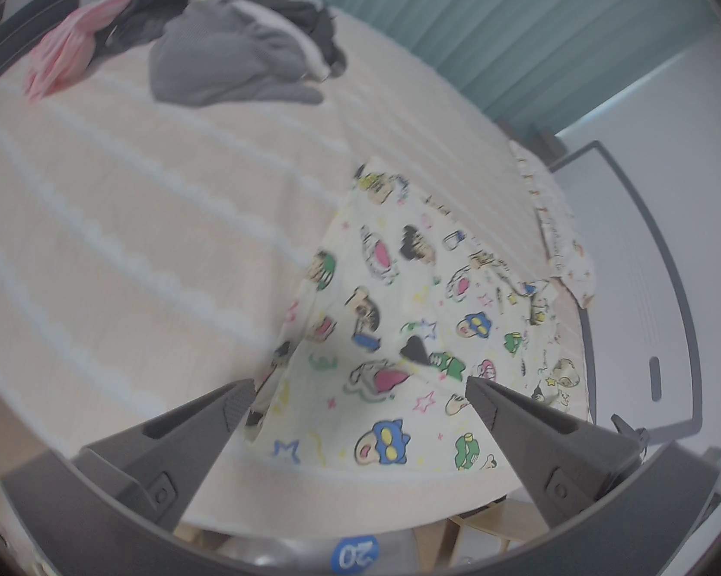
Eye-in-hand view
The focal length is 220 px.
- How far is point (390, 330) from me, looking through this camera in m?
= 0.211
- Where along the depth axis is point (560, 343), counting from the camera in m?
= 0.410
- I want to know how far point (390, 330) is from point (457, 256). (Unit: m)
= 0.163
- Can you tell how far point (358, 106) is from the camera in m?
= 0.306
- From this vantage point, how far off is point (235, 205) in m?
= 0.171
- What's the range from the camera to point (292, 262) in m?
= 0.185
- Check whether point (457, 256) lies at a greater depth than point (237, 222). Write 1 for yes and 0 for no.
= 1
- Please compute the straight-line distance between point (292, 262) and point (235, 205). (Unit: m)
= 0.072
